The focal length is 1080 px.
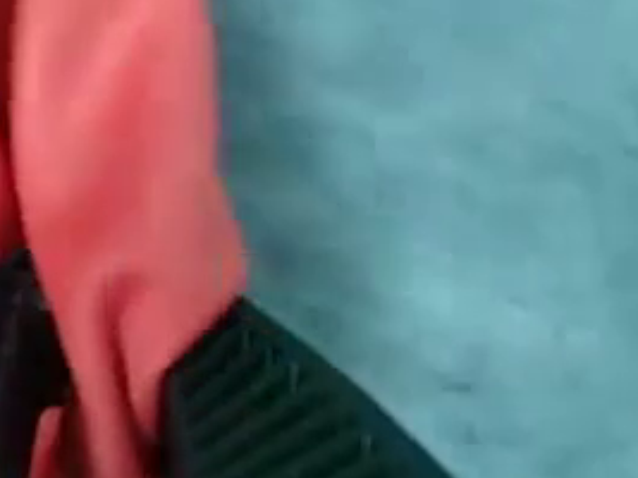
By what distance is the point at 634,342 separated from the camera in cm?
16.7

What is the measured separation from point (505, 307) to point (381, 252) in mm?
20

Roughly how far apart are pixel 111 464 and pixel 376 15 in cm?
6.5

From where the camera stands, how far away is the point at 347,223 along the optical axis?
15.3cm

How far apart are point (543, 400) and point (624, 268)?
2.3cm

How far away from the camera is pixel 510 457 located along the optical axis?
173 millimetres

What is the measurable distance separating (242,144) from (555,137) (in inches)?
1.65

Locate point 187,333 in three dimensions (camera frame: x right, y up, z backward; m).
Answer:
(-0.014, -0.010, -0.116)

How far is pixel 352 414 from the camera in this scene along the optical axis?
0.10 m

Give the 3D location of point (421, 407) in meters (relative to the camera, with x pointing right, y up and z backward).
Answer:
(0.015, -0.025, -0.167)

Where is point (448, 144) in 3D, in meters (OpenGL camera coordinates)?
(0.017, 0.013, -0.150)

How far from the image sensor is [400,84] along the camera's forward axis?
0.14 metres

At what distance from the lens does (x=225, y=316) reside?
11.9 cm

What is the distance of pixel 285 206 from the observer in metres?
0.15

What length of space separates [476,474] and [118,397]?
0.07 m

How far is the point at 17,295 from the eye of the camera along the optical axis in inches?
4.65

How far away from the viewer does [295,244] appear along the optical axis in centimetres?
15.4
